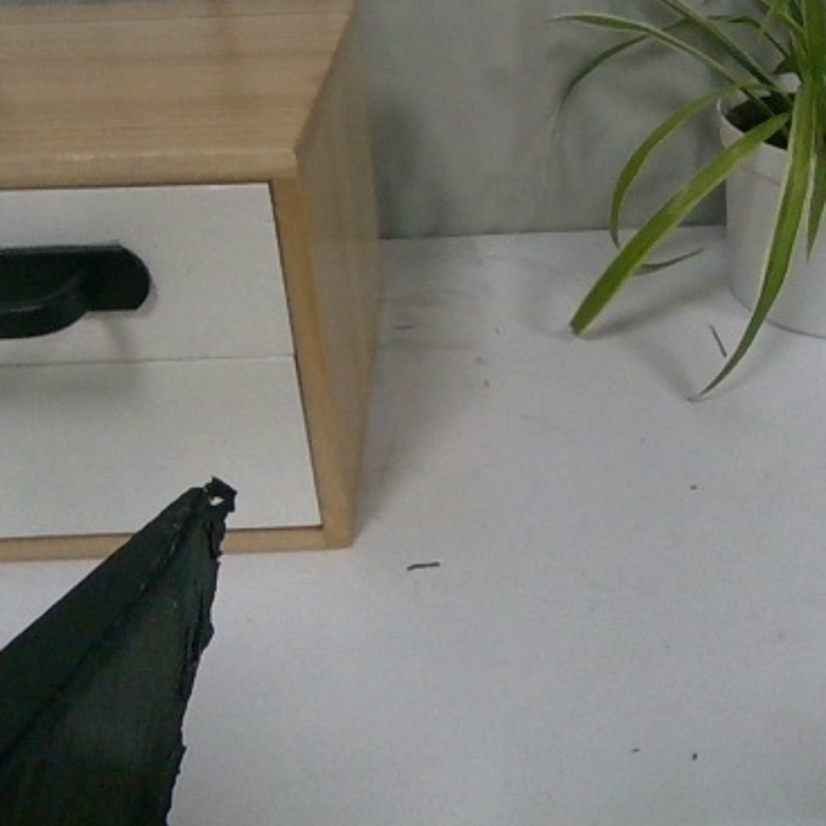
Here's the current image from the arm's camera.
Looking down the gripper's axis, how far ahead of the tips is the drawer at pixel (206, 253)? I'd say 23 centimetres.
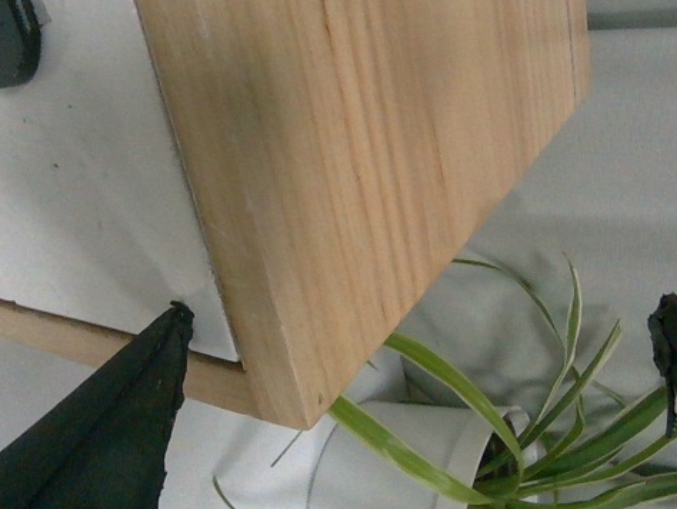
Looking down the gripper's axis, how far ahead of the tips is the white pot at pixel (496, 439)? I'd say 18 centimetres.
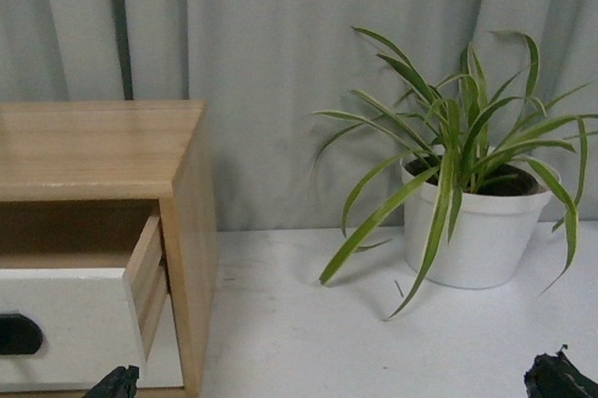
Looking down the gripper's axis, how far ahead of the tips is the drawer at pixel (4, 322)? I'd say 13 centimetres.
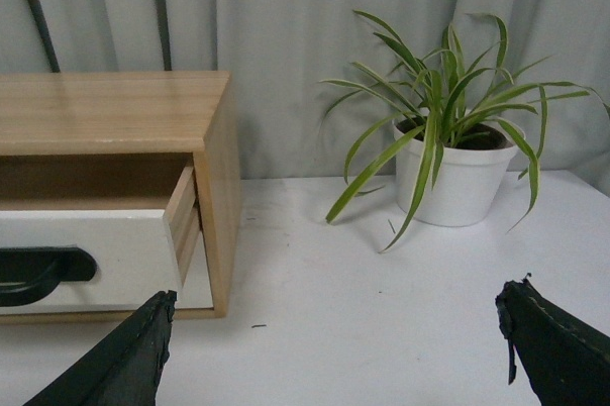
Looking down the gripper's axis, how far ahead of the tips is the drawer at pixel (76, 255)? I'd say 14 centimetres.
